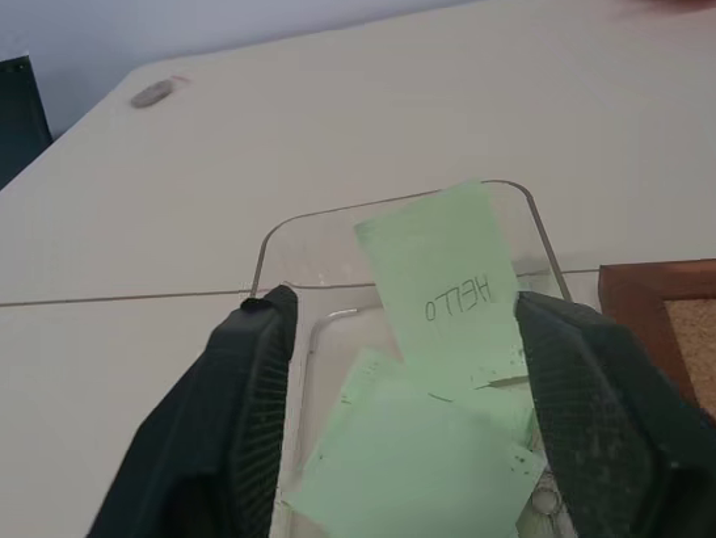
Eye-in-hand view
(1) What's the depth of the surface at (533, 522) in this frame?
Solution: Its depth is about 15.6 cm.
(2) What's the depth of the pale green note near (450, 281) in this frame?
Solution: Its depth is about 19.6 cm.
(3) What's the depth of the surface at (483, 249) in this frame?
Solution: Its depth is about 19.4 cm.
